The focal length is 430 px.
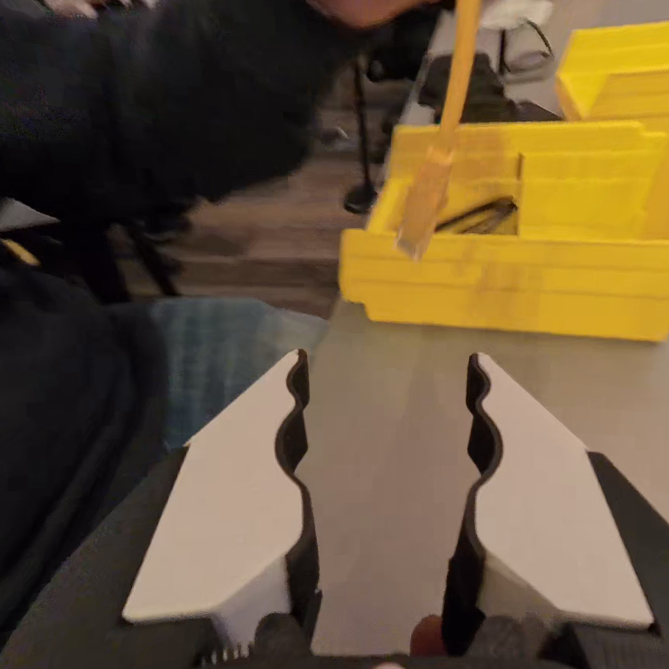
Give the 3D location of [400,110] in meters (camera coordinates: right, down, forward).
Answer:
(0.433, -1.306, 2.798)

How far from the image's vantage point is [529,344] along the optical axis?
373mm

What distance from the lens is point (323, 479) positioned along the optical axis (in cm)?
31.5

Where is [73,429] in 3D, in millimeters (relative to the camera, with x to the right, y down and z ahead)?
(-176, 70, 313)

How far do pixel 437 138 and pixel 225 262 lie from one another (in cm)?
187.0

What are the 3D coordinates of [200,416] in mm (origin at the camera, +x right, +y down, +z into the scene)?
(-116, 78, 392)

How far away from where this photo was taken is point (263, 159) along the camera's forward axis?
1.196 ft

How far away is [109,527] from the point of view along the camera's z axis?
75 millimetres

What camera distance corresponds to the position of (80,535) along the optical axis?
0.302 metres

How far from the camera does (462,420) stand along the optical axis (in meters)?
0.328

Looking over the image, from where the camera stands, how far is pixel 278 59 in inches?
11.29

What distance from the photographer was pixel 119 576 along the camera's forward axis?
0.066 meters

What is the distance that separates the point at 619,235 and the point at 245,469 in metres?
0.520

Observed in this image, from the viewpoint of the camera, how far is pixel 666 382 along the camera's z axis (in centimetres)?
31.4
